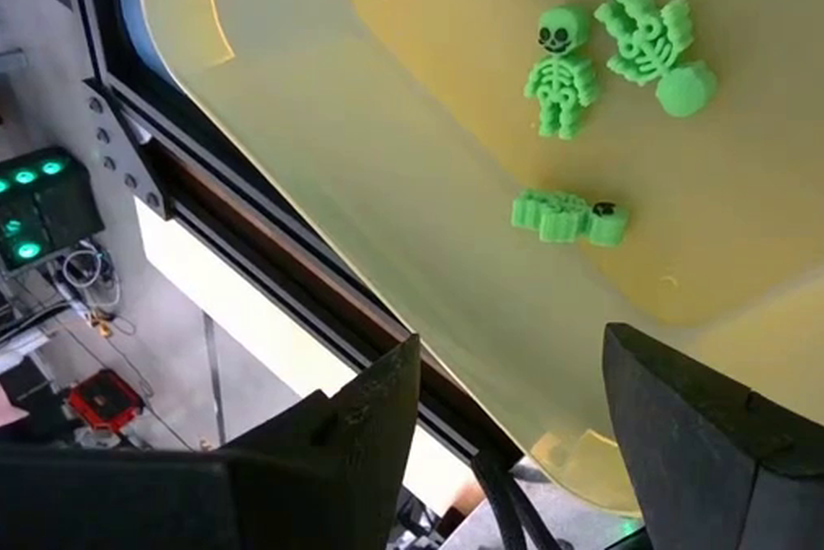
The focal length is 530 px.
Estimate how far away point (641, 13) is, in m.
0.12
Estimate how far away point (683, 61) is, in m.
0.13
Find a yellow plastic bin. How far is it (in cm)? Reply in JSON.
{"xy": [785, 267], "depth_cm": 14.5}
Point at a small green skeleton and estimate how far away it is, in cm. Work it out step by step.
Pixel: (563, 78)
Endpoints: (552, 136), (579, 10)
Apparent size = √((579 − 552)² + (136 − 10)²) = 129 px
Physical size ≈ 3.4 cm
Distance from the camera = focal length × physical size ÷ apparent size = 530 × 3.4 ÷ 129 = 14.0 cm
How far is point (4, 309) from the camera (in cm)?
348.6
